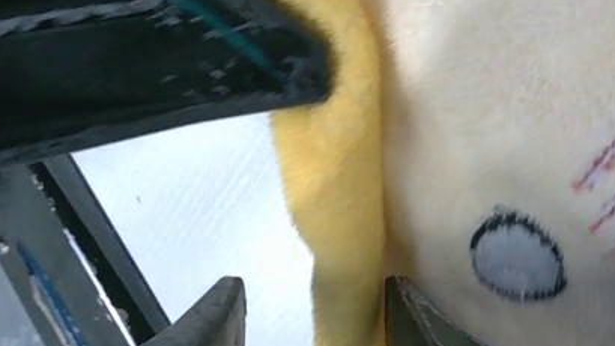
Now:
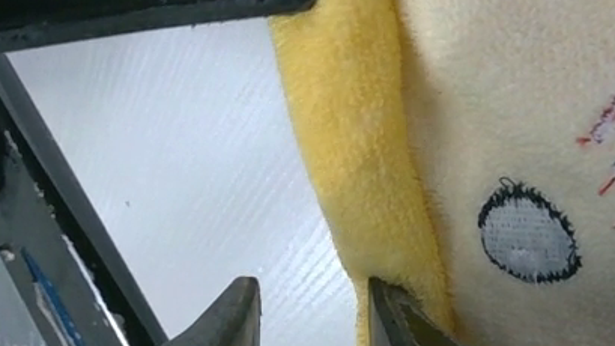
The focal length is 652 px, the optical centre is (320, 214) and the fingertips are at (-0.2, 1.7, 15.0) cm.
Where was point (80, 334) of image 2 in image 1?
[79, 328]
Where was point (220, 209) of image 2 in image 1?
[239, 206]
